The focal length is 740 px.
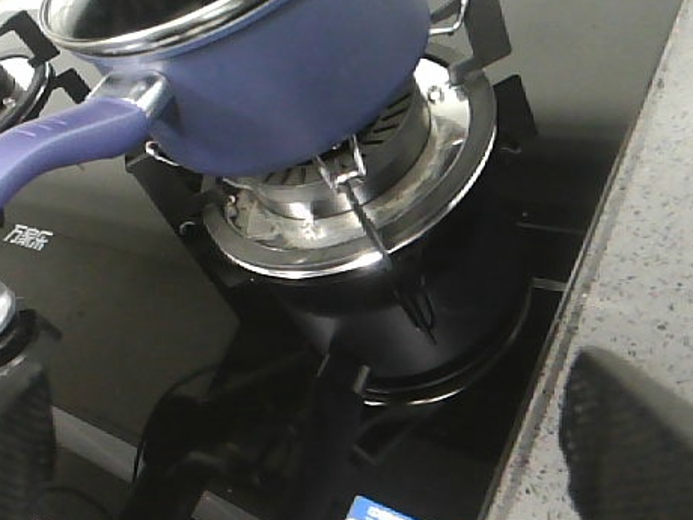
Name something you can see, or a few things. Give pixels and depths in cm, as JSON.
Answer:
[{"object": "pot", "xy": [277, 44], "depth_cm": 28.6}]

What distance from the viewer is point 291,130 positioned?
31.6 cm

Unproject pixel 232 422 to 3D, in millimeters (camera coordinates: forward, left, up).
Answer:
(342, 52, -74)

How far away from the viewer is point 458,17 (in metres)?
0.372

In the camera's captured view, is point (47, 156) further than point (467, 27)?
No

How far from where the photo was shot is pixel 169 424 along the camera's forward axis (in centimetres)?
35.6

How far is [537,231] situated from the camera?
34.2cm

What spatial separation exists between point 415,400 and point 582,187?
12.7cm

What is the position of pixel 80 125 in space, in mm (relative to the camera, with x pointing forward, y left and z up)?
(273, 101, 51)

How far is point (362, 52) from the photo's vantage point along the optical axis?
308 mm

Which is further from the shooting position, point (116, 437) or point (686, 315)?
point (116, 437)

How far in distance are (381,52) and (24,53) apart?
1.631ft

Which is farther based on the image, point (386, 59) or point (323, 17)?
point (386, 59)

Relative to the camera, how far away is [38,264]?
0.482m

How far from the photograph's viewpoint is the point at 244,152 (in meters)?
0.325

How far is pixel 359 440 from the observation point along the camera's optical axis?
12.29 inches

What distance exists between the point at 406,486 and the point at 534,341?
0.078 meters

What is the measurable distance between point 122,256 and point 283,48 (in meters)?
0.216
